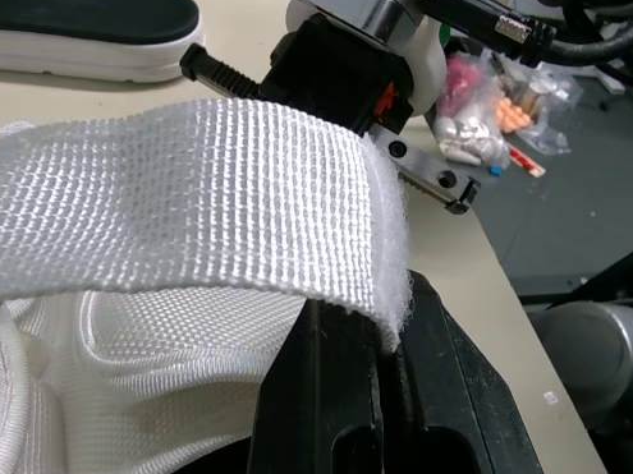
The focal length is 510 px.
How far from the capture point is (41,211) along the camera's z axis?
6.0 cm

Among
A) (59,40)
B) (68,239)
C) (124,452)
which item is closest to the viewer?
(68,239)

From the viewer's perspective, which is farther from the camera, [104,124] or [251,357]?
[251,357]

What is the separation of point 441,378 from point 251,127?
0.132 feet

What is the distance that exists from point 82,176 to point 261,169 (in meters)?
0.023

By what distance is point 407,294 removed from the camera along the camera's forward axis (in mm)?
74

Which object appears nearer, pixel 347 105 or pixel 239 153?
pixel 239 153

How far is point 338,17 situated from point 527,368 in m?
0.172

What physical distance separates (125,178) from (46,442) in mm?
80

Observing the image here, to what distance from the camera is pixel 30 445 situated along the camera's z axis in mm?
110

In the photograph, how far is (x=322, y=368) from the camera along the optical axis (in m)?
0.064

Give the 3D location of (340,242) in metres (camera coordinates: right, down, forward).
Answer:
(0.003, 0.001, 0.064)

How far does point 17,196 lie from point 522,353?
0.709 ft

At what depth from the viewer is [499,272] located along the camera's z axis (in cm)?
25.2

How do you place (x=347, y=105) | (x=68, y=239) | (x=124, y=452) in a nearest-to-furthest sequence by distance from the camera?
(x=68, y=239)
(x=124, y=452)
(x=347, y=105)

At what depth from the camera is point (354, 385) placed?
0.202 ft

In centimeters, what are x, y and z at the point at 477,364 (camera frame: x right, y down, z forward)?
(2.2, 1.7, 6.7)

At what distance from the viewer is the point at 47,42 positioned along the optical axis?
27.3 cm

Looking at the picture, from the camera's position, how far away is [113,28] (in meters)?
0.283

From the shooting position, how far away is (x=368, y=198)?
70 millimetres

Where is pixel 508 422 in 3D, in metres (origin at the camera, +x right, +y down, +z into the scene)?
(0.023, 0.023, 0.061)

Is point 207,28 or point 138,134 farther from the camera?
point 207,28

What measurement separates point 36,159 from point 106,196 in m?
0.012
